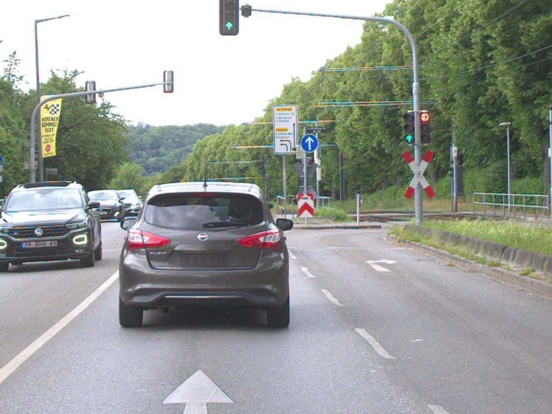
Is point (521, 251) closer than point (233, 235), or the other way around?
point (233, 235)

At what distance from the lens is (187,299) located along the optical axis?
654 inches

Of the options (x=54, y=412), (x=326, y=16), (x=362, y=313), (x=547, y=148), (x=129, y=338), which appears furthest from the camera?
(x=547, y=148)

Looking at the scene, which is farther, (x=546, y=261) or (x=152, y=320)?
(x=546, y=261)

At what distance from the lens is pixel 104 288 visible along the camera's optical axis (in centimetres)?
2383

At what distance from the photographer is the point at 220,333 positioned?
16872 millimetres

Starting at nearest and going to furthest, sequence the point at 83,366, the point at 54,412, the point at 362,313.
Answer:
the point at 54,412
the point at 83,366
the point at 362,313

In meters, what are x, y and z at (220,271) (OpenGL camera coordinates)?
(-0.54, -0.63, -16.65)

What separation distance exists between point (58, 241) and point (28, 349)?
1467 centimetres

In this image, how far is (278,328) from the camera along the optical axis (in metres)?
17.5

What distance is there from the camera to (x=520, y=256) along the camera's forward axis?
28.9 metres

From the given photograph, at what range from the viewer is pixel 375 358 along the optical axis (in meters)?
14.5

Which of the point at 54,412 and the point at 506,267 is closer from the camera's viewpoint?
the point at 54,412

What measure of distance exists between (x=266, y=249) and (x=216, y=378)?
3.84m

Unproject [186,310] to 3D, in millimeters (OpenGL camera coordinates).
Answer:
(-890, -1023, -16762)

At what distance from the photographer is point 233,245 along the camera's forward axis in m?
16.6

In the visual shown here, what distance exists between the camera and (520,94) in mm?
73898

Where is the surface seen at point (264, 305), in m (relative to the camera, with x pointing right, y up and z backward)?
(-0.11, -0.96, -16.57)

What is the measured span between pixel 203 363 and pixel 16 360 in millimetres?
1663

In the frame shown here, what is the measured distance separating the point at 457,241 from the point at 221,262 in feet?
64.2

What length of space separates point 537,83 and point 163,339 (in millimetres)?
57917

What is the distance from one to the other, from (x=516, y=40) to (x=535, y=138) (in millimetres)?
8165

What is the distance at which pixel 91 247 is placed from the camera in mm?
30242
